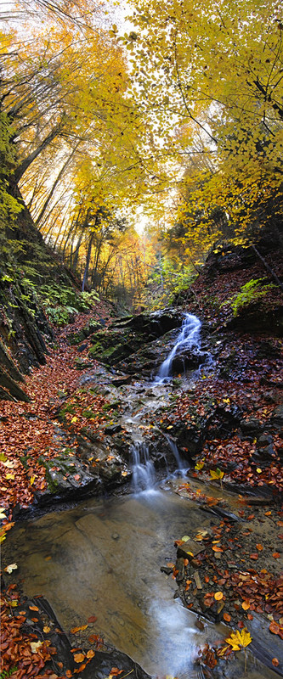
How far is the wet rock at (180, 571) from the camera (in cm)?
336.5
